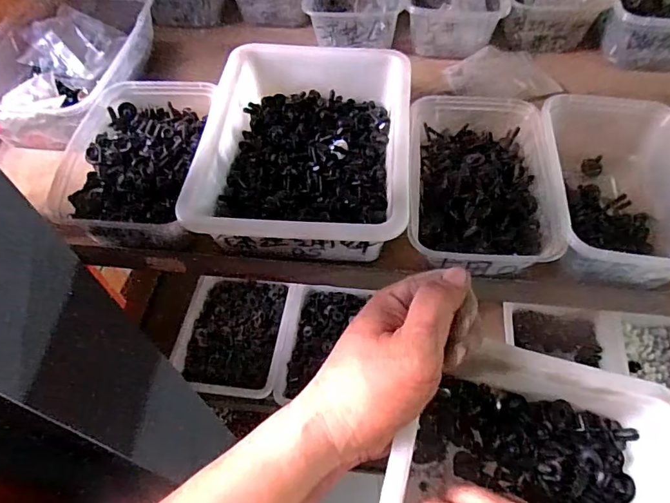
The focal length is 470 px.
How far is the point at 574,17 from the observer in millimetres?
530

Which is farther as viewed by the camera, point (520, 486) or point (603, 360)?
point (603, 360)

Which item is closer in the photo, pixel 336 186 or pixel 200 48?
pixel 336 186

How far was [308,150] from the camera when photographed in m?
0.452

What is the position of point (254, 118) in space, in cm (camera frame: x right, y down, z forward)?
(-8.2, -13.5, 48.4)

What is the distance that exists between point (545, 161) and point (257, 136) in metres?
0.266

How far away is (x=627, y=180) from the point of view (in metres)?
0.440

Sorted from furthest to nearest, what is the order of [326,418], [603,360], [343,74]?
[603,360], [343,74], [326,418]

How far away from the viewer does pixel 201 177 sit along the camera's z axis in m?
0.392

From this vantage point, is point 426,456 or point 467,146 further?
point 467,146

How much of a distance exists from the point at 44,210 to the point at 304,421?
27.4 centimetres

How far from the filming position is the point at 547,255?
1.145 ft

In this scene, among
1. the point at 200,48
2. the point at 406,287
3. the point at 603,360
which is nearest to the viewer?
the point at 406,287

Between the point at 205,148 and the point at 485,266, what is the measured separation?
248 mm

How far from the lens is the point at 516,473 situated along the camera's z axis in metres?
0.322

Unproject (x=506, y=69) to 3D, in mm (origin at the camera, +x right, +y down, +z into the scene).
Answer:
(199, -211, 544)

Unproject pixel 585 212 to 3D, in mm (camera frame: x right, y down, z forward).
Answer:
(210, -33, 393)

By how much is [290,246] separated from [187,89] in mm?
201

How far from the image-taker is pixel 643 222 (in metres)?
0.402

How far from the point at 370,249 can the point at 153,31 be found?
1.315ft

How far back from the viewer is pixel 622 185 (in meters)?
0.444

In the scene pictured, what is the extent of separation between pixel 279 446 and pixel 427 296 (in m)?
0.119

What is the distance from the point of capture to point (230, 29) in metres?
0.646
